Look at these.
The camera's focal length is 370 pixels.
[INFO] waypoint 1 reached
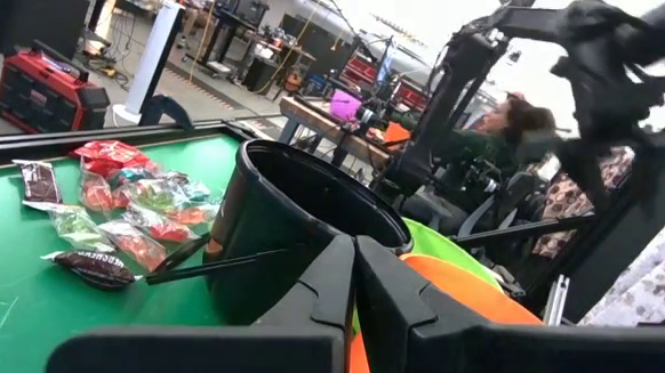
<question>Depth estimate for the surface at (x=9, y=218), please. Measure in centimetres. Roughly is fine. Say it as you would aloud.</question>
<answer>Thirty centimetres.</answer>
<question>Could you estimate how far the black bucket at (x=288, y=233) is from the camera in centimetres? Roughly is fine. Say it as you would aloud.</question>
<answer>Twenty-four centimetres.</answer>
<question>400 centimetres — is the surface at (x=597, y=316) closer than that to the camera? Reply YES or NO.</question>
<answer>YES.</answer>
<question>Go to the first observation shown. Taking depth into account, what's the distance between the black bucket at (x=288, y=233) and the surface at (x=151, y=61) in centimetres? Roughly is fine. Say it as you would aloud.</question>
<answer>Two hundred ninety-nine centimetres.</answer>
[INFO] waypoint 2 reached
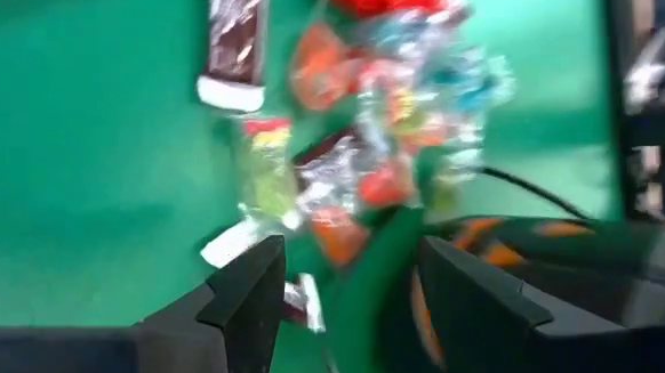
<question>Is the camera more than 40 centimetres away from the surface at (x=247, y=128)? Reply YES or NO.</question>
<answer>NO.</answer>
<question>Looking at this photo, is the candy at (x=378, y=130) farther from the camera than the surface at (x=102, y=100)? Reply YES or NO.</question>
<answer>YES.</answer>
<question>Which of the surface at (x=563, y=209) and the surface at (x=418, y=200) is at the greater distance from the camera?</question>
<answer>The surface at (x=563, y=209).</answer>
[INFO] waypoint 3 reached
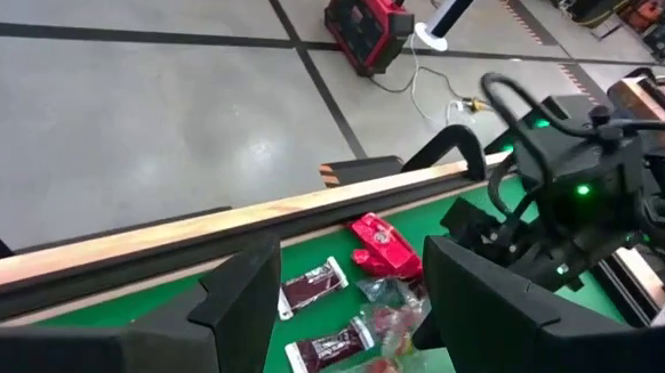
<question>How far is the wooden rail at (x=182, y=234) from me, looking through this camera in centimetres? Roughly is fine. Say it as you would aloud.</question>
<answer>Thirty-one centimetres.</answer>
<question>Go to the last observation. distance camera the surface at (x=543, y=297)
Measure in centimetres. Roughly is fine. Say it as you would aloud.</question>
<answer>Seven centimetres.</answer>
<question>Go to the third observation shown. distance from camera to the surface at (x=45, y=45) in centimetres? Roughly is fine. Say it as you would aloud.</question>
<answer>One hundred thirty-eight centimetres.</answer>
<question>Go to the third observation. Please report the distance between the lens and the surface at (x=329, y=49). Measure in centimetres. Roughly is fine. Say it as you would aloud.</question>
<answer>Two hundred nineteen centimetres.</answer>
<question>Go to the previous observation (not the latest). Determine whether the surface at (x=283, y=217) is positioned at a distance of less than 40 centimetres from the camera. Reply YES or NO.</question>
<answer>YES.</answer>
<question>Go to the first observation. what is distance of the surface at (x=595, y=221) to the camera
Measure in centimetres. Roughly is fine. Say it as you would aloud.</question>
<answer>Sixty-nine centimetres.</answer>
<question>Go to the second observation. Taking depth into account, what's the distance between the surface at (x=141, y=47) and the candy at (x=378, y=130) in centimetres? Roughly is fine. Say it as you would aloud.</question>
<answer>Twelve centimetres.</answer>
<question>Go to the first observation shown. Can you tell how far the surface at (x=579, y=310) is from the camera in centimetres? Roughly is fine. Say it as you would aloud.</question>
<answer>Three hundred eight centimetres.</answer>
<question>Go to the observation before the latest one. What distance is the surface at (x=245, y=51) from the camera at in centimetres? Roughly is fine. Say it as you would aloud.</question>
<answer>Seventeen centimetres.</answer>
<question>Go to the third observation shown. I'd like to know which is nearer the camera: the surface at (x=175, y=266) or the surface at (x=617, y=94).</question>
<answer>The surface at (x=175, y=266).</answer>
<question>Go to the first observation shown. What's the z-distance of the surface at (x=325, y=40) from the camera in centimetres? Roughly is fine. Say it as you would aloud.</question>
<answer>Four hundred ninety-eight centimetres.</answer>
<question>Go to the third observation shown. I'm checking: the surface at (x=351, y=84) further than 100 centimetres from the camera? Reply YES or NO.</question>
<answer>YES.</answer>
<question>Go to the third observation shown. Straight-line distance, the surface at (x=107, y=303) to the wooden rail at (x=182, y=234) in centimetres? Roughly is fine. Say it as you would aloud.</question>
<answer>Seven centimetres.</answer>
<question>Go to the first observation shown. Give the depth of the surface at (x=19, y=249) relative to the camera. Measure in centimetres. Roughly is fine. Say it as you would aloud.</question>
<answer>Twenty-eight centimetres.</answer>
